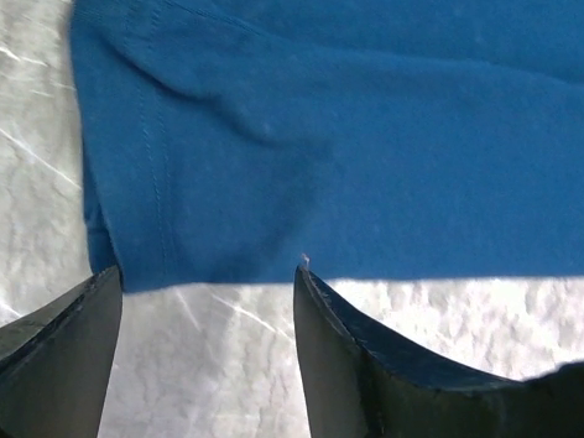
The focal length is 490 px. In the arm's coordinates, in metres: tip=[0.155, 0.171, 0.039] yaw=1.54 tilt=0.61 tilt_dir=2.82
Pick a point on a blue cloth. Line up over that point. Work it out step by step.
Blue cloth: at (370, 99)
Where the gripper would land: (192, 247)
Gap right in the image ~ 0.063 m
Gap up in the image ~ 0.052 m
Image right, in the arm's axes = (cos(yaw), sin(yaw)) = (cos(1.54), sin(1.54)) = (0.031, 1.000)
Image up, in the arm's axes = (-sin(yaw), cos(yaw)) = (-1.000, 0.031)
Move = gap right * image right + gap up * image up = 0.063 * (0.031, 1.000) + 0.052 * (-1.000, 0.031) = (-0.050, 0.065) m
Goal = tip + move = (0.155, 0.171) + (-0.050, 0.065) = (0.105, 0.236) m
Distance to move = sqrt((-0.050)**2 + 0.065**2) = 0.082 m
Lined up before moving (within 0.02 m)? 0.082 >= 0.02, so no
